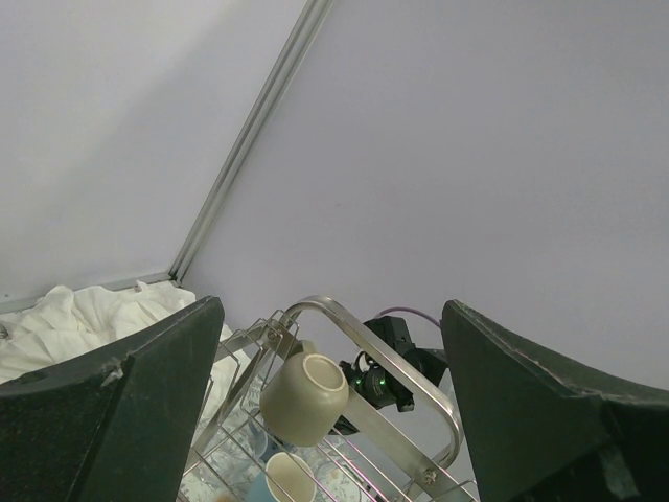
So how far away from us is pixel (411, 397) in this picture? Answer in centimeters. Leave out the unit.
54.6

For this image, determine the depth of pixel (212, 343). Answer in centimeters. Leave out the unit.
14.1

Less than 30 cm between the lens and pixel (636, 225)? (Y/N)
N

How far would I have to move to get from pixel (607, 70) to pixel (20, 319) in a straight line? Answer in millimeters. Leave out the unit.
965

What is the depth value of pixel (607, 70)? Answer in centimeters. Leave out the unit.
58.0

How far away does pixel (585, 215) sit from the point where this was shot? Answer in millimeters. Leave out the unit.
618

